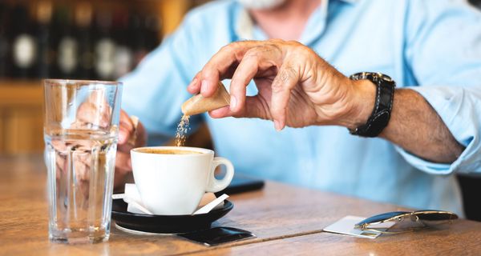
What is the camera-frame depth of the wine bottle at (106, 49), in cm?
269.9
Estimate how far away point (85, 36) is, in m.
2.66
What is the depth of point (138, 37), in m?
2.82
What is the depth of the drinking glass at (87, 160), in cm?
68.2
